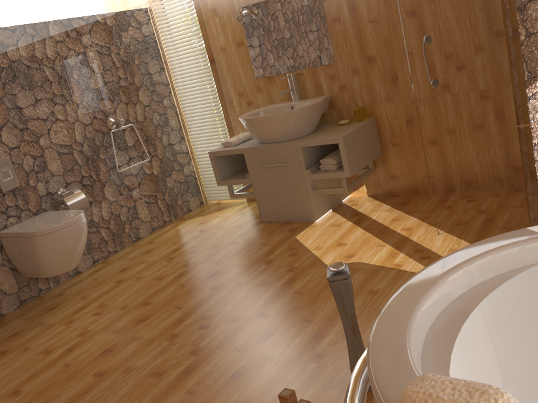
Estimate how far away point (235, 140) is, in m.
4.311
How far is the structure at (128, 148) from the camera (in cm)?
434.0
